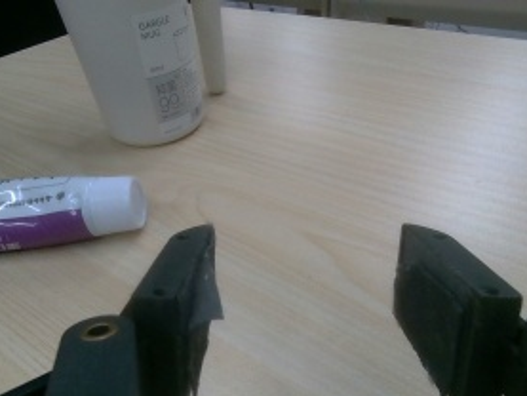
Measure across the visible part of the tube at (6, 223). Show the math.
Actual span ≈ 3.4 cm
Opposite edges: (2, 182), (9, 250)
Span in pixels = √((9 − 2)² + (250 − 182)²) = 68 px
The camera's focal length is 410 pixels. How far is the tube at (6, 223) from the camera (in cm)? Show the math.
Distance = focal length × actual span ÷ span in pixels = 410 × 3.4 ÷ 68 = 20.5 cm
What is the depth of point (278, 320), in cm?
16.4
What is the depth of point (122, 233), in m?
0.21
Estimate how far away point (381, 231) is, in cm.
19.7
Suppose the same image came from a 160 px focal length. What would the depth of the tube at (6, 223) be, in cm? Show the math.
Distance = focal length × actual span ÷ span in pixels = 160 × 3.4 ÷ 68 = 8.0 cm
